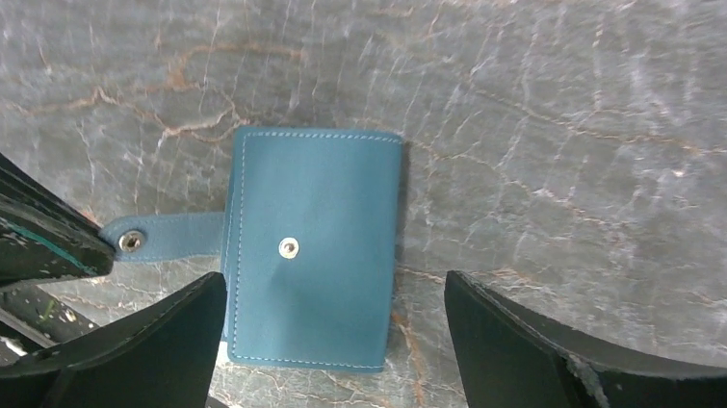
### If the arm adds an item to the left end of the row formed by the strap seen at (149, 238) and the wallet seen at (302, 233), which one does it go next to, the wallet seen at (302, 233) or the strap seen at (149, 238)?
the strap

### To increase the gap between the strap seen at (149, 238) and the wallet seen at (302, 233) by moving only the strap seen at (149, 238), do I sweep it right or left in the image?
left

